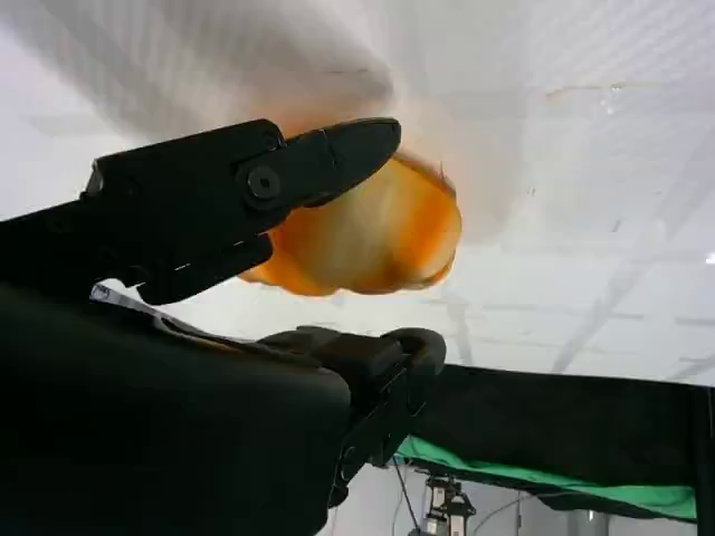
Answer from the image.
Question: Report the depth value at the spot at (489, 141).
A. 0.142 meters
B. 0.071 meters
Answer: A

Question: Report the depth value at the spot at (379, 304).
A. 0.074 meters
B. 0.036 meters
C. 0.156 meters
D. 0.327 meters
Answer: D

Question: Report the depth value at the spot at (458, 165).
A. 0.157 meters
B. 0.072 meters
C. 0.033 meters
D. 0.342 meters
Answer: A

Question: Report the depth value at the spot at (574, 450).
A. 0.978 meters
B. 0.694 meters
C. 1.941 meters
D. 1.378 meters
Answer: B

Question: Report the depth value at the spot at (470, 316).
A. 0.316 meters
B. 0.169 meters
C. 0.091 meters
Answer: A

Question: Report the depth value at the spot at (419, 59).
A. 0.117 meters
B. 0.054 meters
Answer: A

